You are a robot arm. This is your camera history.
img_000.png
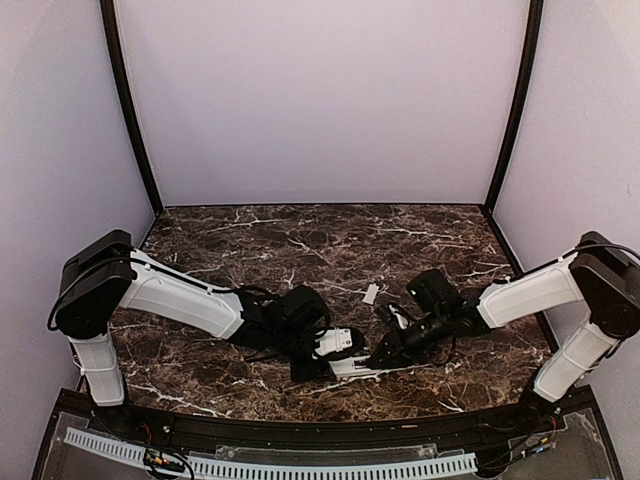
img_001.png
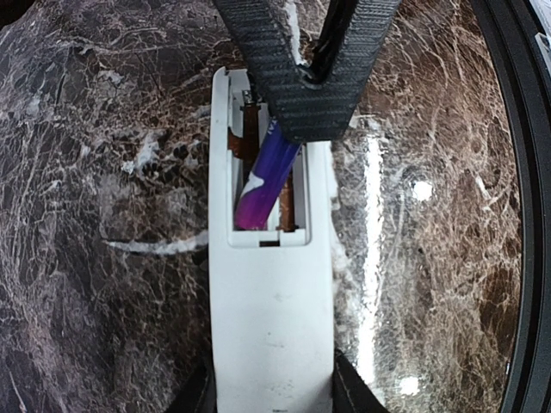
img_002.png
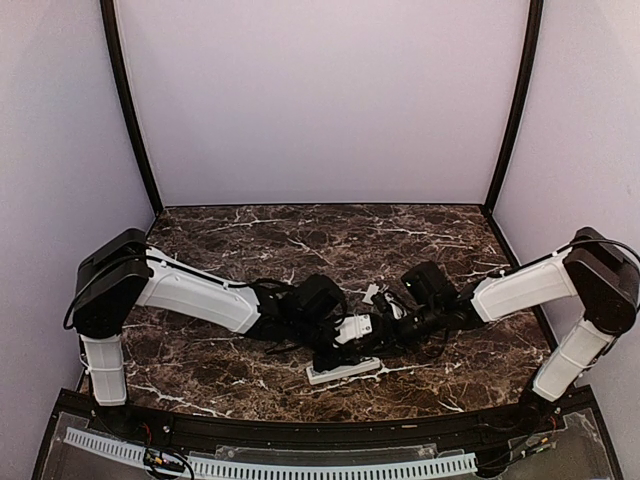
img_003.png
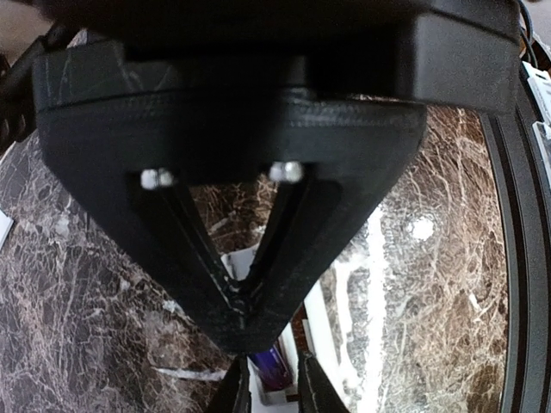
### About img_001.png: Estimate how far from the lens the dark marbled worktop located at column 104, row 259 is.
10 cm

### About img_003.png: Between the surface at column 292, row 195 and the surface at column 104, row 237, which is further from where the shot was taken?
The surface at column 104, row 237

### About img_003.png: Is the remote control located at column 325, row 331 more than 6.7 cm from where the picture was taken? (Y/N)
Y

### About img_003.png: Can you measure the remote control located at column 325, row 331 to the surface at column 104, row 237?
11 cm

